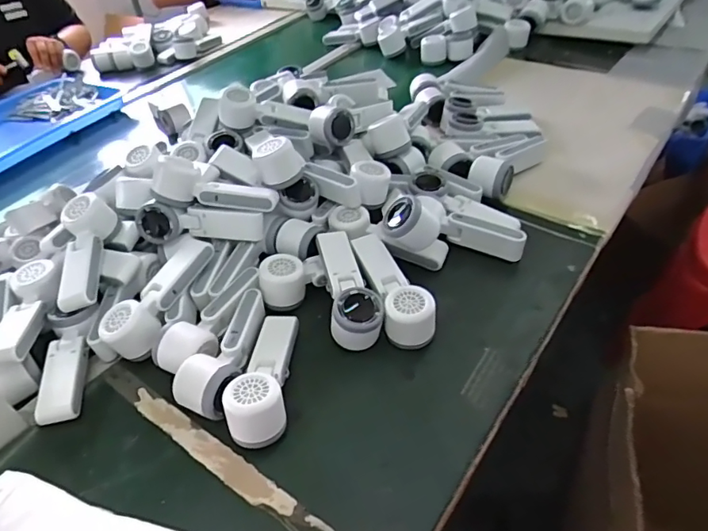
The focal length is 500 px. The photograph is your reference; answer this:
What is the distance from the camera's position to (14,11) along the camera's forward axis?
1503mm

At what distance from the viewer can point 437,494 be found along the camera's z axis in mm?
463

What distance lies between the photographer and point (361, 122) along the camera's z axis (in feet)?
2.691

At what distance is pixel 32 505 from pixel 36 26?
1.655 m

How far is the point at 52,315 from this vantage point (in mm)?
603

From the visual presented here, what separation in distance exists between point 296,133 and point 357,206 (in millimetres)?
177

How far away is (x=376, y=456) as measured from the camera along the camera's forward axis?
497mm

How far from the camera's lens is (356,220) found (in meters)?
0.701

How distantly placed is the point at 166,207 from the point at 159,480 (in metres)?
0.341

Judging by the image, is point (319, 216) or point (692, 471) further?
point (692, 471)

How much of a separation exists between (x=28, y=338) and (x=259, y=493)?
32.4 cm

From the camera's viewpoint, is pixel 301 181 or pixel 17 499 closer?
pixel 17 499

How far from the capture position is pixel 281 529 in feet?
1.481

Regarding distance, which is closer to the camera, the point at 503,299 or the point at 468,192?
the point at 503,299

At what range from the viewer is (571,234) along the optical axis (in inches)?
28.73

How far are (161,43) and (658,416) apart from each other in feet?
4.918

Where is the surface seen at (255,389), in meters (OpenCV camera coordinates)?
(-0.098, 0.123, 0.495)

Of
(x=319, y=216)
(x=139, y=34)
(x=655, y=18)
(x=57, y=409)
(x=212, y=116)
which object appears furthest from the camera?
(x=139, y=34)

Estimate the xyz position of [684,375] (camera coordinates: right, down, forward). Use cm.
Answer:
(53.9, 17.9, 84.6)

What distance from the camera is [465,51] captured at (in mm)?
1151

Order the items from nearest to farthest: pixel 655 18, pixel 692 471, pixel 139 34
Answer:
pixel 692 471 → pixel 655 18 → pixel 139 34

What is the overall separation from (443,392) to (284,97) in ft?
1.871

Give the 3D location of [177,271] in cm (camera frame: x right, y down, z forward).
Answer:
(-22.1, 0.7, 61.8)
